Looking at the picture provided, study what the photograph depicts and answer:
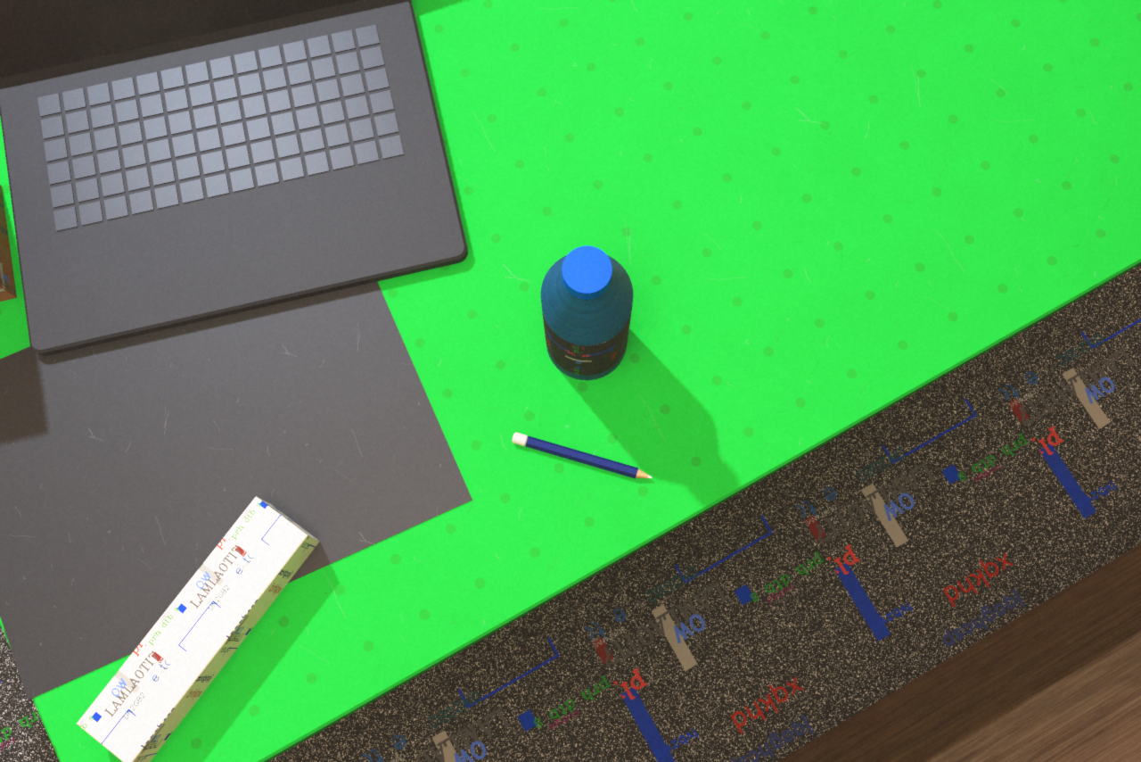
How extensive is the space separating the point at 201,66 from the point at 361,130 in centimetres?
13.7

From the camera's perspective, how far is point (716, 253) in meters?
0.877

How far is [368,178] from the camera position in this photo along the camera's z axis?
0.880 metres

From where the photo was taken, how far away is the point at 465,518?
2.731ft

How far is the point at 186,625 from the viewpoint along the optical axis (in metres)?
0.777

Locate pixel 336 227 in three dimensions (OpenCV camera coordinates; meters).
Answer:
(-0.173, -0.113, 0.871)

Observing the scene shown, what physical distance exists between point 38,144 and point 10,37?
7.8 cm

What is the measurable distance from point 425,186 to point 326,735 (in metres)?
0.960

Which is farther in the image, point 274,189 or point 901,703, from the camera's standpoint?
point 901,703

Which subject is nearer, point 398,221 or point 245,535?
point 245,535

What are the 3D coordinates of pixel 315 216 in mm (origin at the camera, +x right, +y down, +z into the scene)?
(-190, -122, 873)

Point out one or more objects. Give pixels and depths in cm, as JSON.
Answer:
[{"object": "box", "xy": [198, 633], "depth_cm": 77.6}, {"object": "pencil", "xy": [578, 456], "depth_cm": 83.4}]

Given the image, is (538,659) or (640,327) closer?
(640,327)

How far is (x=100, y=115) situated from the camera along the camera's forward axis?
89.4 cm

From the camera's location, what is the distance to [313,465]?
2.761 ft

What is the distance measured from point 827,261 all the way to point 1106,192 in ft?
0.718

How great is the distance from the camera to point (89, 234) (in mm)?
872

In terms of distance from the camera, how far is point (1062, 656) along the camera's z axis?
3.984ft
